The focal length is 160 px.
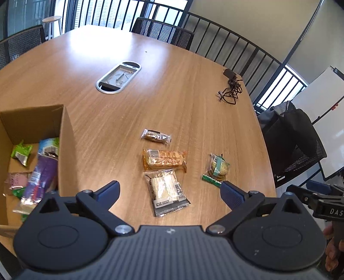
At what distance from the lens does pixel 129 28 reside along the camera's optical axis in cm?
153.4

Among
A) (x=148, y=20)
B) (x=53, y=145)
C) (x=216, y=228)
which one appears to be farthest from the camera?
(x=148, y=20)

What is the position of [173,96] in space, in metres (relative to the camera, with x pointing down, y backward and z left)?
(-0.160, -0.524, -0.011)

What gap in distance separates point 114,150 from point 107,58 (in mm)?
456

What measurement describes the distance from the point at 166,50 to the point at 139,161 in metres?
0.747

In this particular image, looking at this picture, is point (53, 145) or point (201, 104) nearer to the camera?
point (53, 145)

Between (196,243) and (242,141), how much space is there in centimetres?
50.7

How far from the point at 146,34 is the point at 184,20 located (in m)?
0.728

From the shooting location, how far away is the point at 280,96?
1698mm

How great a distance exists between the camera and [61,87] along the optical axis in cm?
39.0

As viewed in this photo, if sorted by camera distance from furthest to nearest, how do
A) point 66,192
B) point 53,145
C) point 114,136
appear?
point 114,136 > point 53,145 > point 66,192

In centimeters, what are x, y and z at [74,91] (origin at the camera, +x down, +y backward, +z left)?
(-15.6, -39.6, 28.5)

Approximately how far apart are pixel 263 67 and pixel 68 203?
2.077 metres

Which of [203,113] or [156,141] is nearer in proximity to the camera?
[156,141]

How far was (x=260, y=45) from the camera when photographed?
53.93 inches

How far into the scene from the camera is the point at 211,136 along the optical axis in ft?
1.523

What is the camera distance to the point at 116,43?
0.683m

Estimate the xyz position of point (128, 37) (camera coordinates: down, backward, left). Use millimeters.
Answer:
(-642, -786, 253)

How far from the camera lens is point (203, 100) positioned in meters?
0.574

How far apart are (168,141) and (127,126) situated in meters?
0.108

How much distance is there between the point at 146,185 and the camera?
1.013ft

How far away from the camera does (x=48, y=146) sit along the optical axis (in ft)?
0.812

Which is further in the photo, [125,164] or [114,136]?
[114,136]
